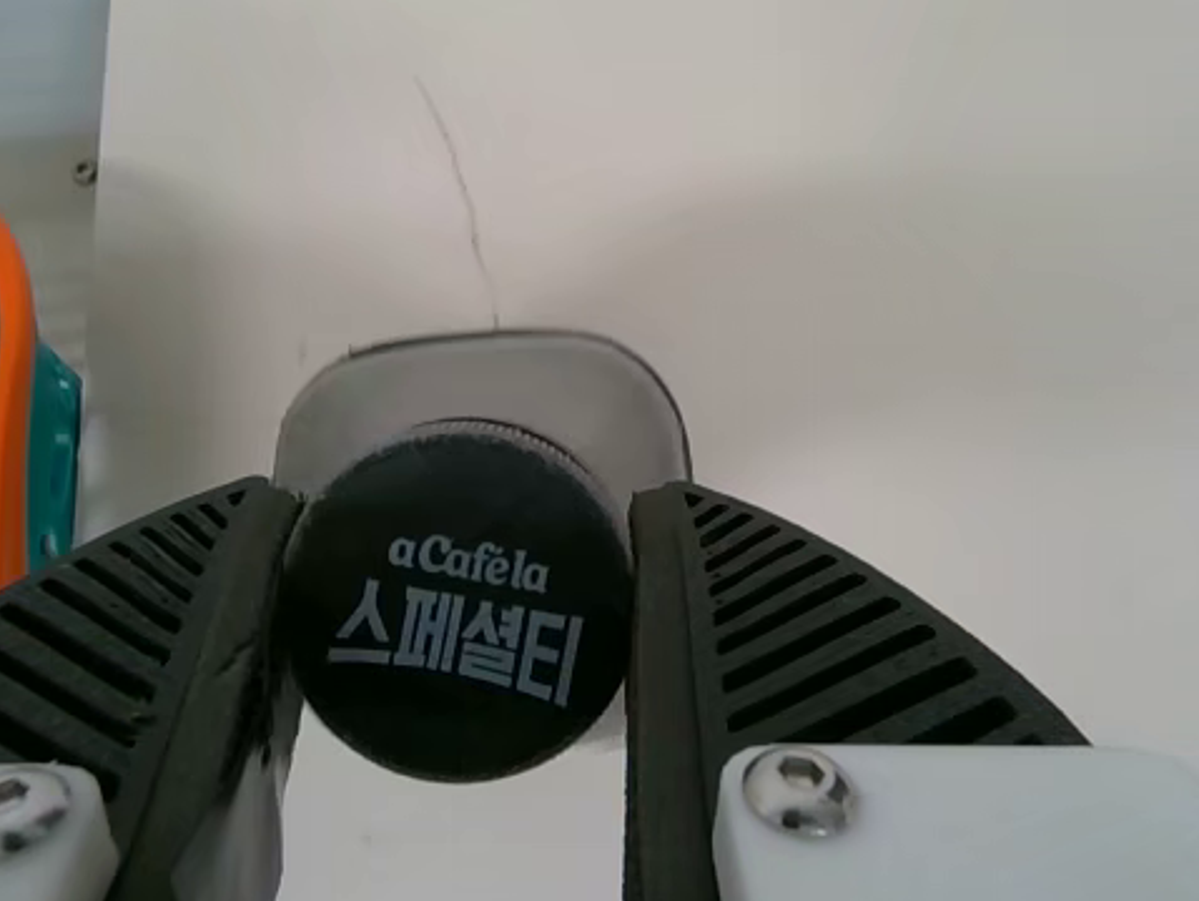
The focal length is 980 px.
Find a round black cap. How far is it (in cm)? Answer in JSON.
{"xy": [457, 586], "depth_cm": 10.4}
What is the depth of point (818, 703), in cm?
8.3
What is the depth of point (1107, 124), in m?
0.298
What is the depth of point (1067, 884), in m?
0.060
